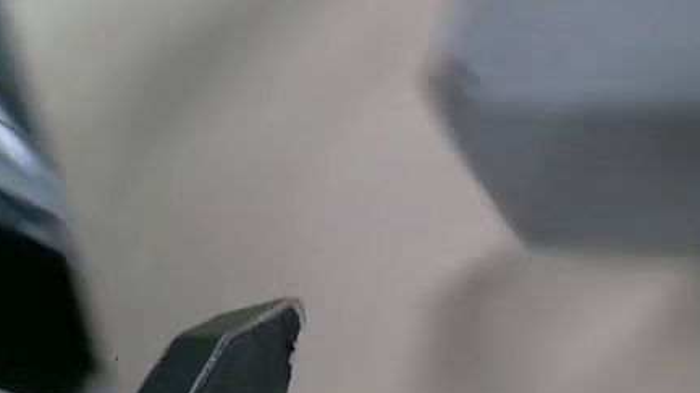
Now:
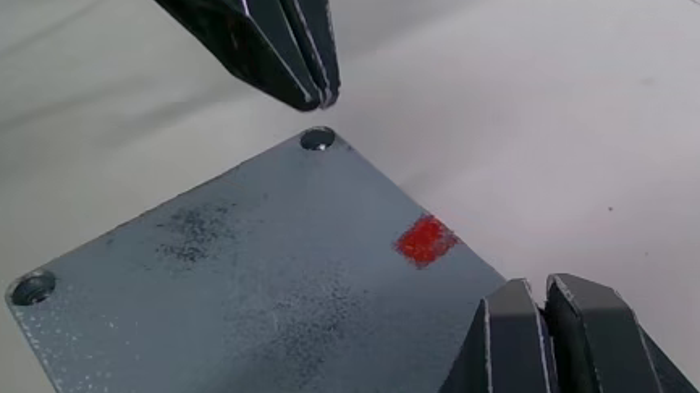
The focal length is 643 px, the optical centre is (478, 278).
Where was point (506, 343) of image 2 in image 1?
on the gripper
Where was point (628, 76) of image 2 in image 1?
out of view
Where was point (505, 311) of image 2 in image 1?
on the gripper
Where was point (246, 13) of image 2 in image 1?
out of view
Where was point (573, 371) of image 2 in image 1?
on the gripper
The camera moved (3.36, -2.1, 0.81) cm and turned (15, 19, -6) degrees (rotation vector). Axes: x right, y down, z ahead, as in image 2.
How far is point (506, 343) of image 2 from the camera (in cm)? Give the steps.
In image 1: it moves with the camera, so can't triangulate
Depth ≈ 7.7 cm
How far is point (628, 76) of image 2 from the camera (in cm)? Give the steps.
In image 1: out of view, so can't triangulate
Depth ≈ 25.5 cm
